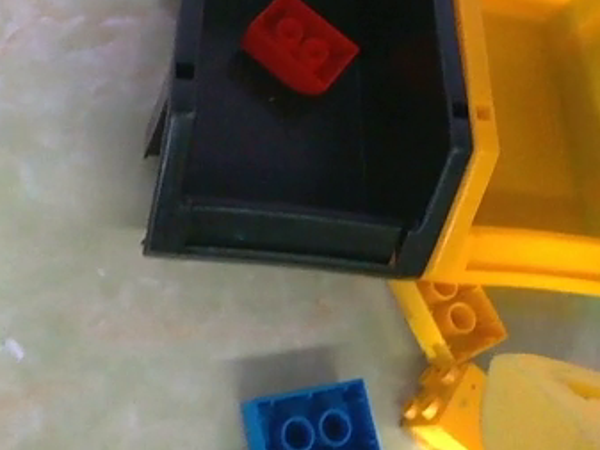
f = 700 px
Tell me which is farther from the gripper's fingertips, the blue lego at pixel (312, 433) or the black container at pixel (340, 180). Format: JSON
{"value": "black container"}

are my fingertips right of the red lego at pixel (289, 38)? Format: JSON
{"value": false}

